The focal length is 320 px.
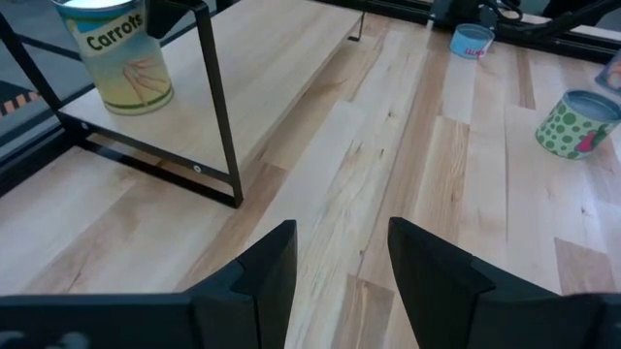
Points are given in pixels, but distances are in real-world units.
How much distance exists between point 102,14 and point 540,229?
43.2 cm

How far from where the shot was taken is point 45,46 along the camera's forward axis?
217.6 centimetres

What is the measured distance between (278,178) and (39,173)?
0.24m

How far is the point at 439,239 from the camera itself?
8.6 centimetres

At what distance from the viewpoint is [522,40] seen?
0.58m

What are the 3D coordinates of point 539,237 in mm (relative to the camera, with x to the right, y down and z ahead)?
(218, 57, 301)

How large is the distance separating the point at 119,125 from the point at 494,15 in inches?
25.28

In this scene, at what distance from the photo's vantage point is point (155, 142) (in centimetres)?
28.6

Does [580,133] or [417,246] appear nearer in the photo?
[417,246]

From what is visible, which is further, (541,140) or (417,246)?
(541,140)

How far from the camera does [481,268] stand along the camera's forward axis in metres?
0.07

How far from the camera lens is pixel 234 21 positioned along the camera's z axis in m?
0.47

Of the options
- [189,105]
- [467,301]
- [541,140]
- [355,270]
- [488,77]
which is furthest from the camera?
[488,77]

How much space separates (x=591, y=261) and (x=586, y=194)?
9.3cm

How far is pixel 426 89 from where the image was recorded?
1.521 ft

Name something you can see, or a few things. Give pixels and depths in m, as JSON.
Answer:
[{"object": "shelf", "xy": [281, 72], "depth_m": 0.381}]

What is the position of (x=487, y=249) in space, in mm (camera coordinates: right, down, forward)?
(160, 66, 288)

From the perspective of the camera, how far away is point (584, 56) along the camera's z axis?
1.845ft
